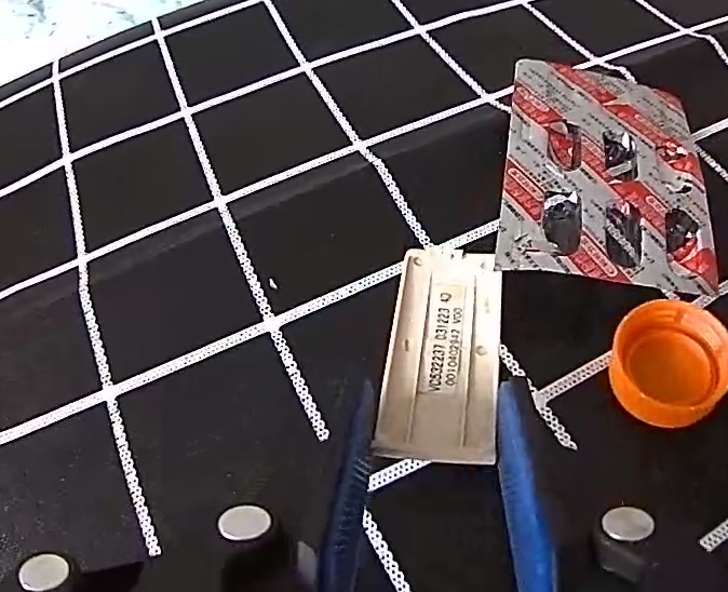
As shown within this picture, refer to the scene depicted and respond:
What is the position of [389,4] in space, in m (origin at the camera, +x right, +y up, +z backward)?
(0.009, 0.118, -0.251)

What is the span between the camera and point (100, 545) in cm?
13.8

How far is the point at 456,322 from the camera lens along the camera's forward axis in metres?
0.136

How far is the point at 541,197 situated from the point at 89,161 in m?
0.152

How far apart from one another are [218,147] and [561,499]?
0.166 metres

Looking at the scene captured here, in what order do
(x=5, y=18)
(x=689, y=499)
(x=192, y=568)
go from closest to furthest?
(x=192, y=568), (x=689, y=499), (x=5, y=18)

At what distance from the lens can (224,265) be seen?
0.182 meters

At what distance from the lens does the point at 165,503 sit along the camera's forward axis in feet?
0.470

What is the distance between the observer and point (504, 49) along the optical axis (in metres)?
0.226

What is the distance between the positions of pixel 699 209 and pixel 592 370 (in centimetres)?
5.8

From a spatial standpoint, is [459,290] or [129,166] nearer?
[459,290]

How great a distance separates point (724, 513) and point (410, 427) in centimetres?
7.2

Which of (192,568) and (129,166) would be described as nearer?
(192,568)

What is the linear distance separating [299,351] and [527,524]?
0.289ft

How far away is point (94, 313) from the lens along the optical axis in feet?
0.583

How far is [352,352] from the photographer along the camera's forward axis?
0.162m

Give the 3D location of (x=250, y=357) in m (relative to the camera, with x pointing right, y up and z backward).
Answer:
(-0.029, -0.015, -0.164)

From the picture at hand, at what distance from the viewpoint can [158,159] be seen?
0.694 feet

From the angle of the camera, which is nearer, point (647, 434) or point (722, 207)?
point (647, 434)

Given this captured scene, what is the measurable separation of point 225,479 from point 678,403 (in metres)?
0.104

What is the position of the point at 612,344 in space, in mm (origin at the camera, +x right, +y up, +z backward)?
(56, -12, -142)

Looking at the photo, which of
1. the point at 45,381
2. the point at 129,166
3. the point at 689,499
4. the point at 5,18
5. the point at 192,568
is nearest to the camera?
the point at 192,568

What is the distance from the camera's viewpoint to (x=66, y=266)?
189mm
